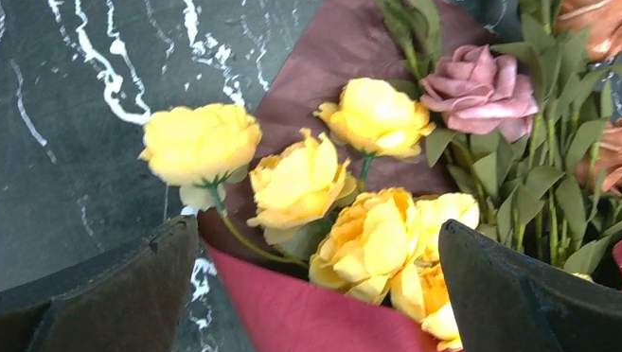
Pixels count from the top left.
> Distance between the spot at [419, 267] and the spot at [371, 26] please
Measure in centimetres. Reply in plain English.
~13.4 cm
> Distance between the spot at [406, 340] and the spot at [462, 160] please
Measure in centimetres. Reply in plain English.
~9.8 cm
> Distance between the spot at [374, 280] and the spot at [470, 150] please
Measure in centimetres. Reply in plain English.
~8.6 cm
